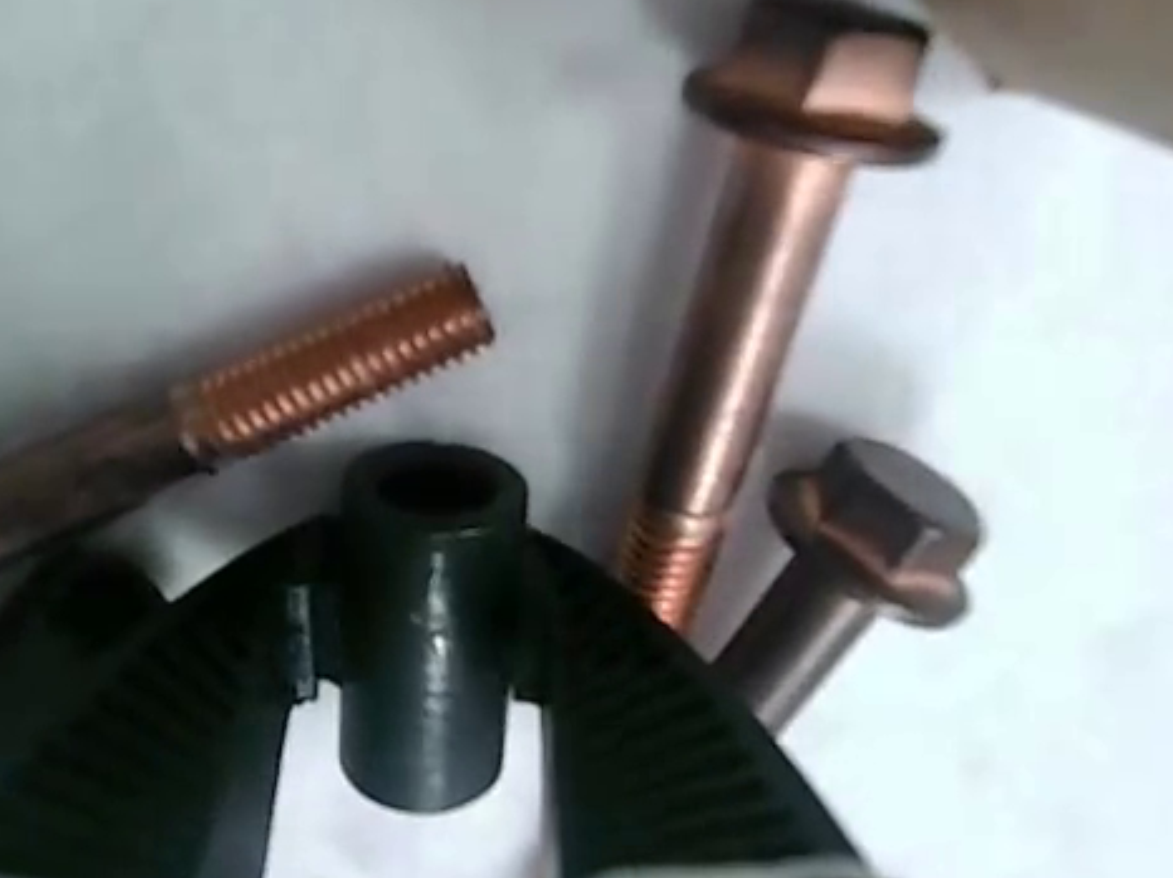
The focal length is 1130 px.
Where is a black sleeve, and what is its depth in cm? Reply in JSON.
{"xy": [426, 680], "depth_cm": 11.3}
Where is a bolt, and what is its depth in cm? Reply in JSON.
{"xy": [117, 454], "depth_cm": 10.5}
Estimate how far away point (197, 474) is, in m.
0.11
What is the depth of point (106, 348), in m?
0.11
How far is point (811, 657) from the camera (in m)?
0.11
